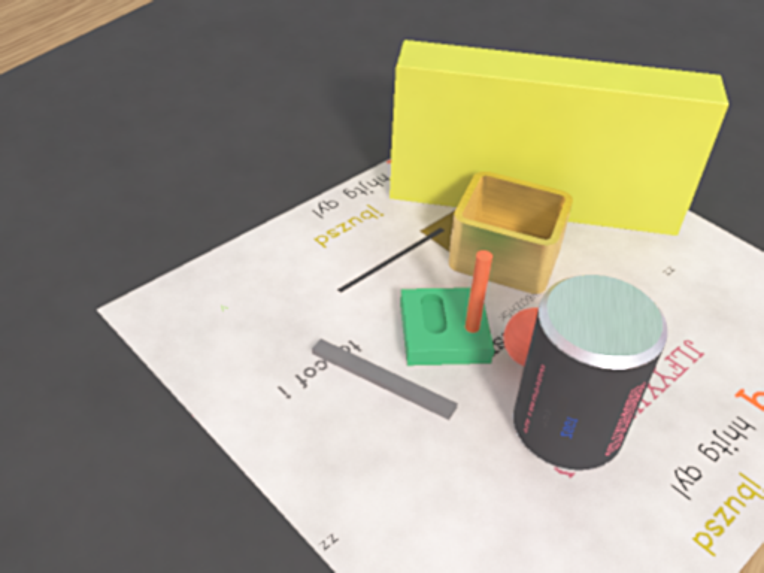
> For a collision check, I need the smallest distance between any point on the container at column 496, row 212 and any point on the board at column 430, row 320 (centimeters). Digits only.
2.5
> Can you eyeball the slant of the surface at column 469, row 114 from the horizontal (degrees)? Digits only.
90
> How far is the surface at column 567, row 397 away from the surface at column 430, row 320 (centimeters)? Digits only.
15.1
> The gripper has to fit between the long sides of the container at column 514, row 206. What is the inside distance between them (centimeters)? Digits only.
5.9
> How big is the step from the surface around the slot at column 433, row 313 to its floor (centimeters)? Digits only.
0.7
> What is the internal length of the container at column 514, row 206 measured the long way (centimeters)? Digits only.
7.0
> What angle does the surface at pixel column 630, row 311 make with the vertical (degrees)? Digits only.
90
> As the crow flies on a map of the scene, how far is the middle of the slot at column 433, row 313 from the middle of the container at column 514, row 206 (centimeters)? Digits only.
10.5
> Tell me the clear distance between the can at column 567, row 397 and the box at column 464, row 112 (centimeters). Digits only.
18.1
